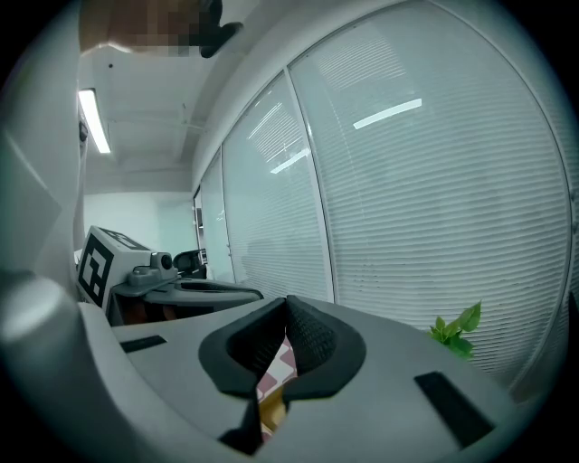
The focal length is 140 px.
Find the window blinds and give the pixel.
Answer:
[435,180]

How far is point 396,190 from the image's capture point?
0.393 meters

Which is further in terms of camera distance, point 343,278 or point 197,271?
point 197,271

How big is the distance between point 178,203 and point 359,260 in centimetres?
358.2

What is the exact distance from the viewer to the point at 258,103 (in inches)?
34.98

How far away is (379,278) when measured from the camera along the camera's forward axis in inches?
17.83

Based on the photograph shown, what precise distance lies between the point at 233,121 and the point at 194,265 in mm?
1449

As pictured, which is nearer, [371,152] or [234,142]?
[371,152]

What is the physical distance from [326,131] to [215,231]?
162.3 cm

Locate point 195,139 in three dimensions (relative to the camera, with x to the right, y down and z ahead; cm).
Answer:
(-199.9, -191.4, 227.9)

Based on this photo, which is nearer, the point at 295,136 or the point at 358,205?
the point at 358,205

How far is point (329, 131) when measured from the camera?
0.538 m

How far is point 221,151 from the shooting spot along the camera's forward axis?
139.1cm

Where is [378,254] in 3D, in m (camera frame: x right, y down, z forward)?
(0.336, 0.097, 0.455)

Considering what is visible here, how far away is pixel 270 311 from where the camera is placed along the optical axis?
83 mm

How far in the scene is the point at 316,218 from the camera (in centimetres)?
63.1

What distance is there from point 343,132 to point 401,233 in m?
0.472

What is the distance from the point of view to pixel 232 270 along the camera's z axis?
135.7cm
